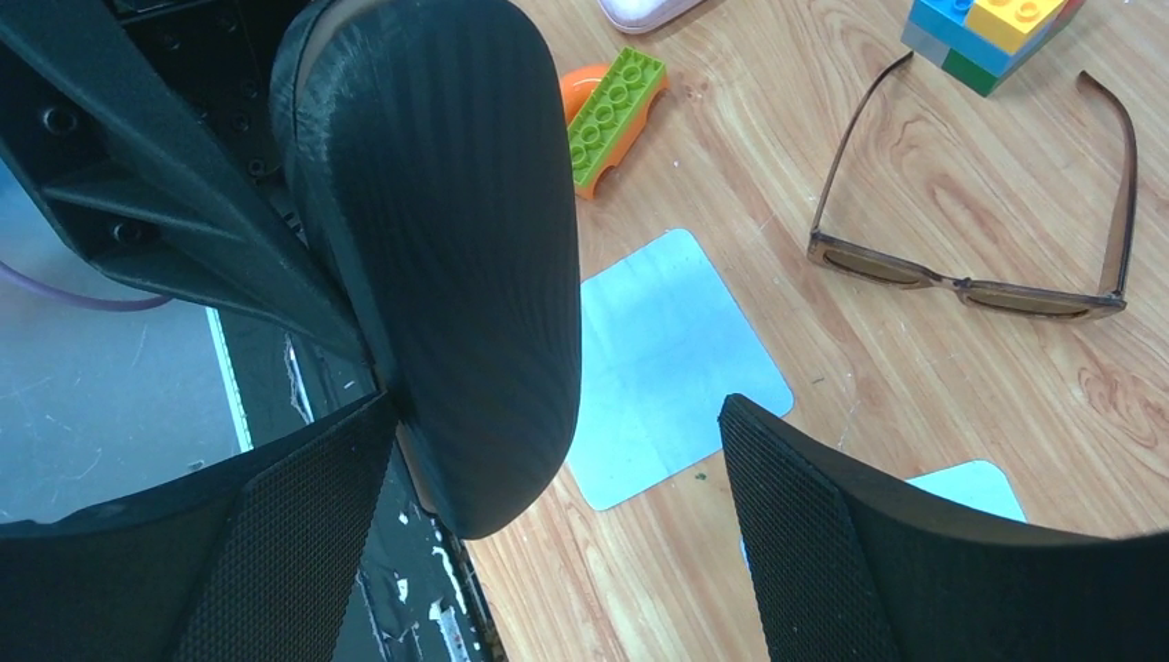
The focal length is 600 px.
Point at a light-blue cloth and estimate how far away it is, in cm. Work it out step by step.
Position in the image: (676, 352)
Endpoints: (594, 276), (696, 461)
Span in the image = sqrt((696 - 594)**2 + (461 - 276)**2) = 211 px
Physical span ~ 13.4 cm
Distance = focal length * physical span / span in the image = 600 * 13.4 / 211 = 38.1 cm
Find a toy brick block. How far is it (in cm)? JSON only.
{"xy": [1000, 28], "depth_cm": 30.8}
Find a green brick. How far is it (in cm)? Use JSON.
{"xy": [626, 88], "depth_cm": 38.9}
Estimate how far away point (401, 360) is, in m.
0.129
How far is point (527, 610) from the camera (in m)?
0.360
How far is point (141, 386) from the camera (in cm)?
48.2
